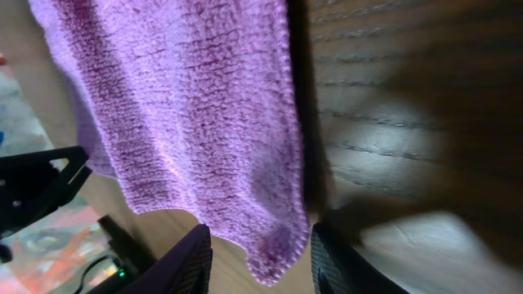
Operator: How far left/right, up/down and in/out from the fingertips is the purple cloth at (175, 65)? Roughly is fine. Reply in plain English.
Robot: 3 cm left, 6 cm up and 3 cm forward to reach the purple cloth.
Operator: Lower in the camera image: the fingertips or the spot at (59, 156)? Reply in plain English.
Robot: The fingertips are lower in the camera image.
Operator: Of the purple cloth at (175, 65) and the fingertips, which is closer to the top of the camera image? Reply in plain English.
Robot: The purple cloth at (175, 65) is closer to the top edge than the fingertips.
